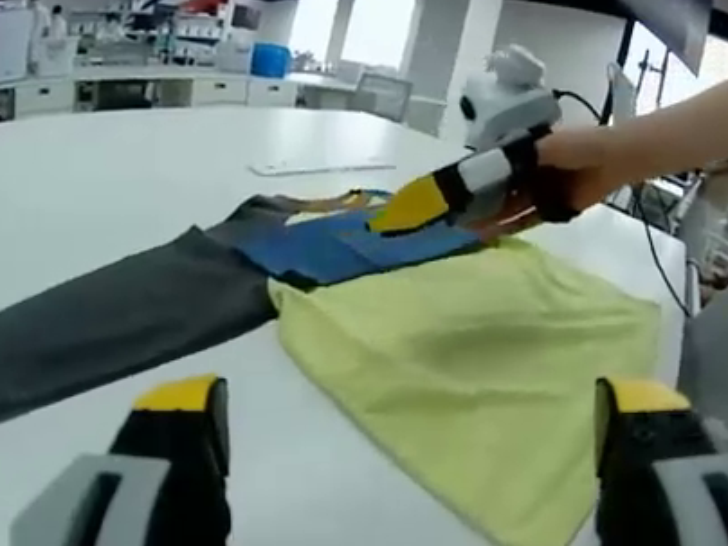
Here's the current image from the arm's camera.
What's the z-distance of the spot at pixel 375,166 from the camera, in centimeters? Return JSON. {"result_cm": 69.1}
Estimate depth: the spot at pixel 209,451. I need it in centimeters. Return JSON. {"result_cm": 8.4}
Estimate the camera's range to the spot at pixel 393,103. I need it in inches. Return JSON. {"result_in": 109.0}
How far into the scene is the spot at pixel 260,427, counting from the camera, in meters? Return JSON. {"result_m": 0.192}
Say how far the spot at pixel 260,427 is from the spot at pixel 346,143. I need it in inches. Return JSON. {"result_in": 29.1}
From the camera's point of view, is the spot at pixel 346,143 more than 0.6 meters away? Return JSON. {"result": true}
